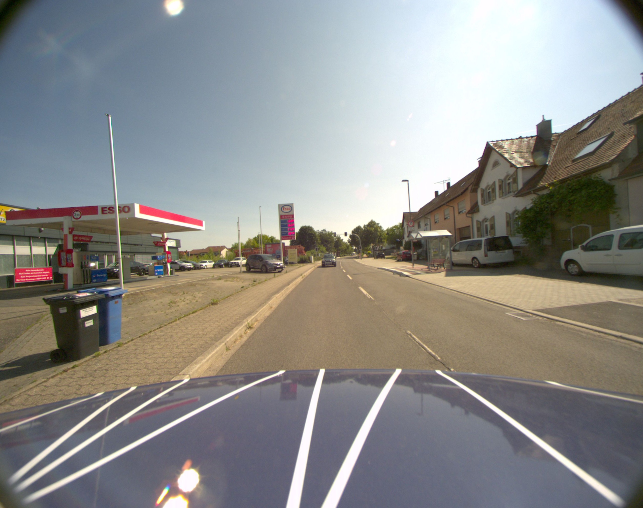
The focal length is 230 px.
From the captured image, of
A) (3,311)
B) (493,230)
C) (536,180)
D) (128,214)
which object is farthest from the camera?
(493,230)

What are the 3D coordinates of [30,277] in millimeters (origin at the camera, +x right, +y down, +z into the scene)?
(-22516, 1602, 17385)

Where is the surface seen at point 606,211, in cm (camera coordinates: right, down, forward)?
(1289, -204, 1026)

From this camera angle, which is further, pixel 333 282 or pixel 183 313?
pixel 333 282

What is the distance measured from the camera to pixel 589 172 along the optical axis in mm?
10350

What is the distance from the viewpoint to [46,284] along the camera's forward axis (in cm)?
1859

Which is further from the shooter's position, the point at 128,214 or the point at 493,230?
the point at 493,230

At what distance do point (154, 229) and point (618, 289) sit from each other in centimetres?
2527

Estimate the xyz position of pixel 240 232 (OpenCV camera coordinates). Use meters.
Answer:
(-6.97, -2.08, 19.12)

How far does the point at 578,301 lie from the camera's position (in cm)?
590

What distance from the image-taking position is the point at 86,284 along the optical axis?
536 inches

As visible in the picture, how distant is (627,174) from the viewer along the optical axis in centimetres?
889

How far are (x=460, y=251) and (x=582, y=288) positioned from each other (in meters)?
9.61

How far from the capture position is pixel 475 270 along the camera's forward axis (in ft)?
44.5

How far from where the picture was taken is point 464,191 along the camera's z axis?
22.1 m

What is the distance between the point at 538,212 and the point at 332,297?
1377cm

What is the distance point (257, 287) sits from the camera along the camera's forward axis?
10962 millimetres

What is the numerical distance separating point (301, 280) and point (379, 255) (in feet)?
119

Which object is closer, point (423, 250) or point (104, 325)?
point (104, 325)

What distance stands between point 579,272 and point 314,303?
1049 centimetres

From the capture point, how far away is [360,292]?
9.39 m

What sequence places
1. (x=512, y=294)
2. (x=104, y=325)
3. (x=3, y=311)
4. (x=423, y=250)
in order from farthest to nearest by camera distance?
1. (x=423, y=250)
2. (x=3, y=311)
3. (x=512, y=294)
4. (x=104, y=325)

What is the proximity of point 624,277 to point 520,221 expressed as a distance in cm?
635
